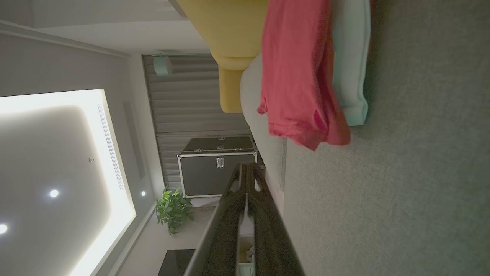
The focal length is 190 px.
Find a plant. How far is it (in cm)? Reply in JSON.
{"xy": [172, 208], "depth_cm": 330.2}
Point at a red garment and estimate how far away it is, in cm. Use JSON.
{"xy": [299, 77], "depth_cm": 16.2}
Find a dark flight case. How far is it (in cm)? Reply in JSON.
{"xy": [218, 164], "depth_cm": 282.5}
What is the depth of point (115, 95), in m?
2.914
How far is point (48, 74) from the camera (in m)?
1.816
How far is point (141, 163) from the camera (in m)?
3.638
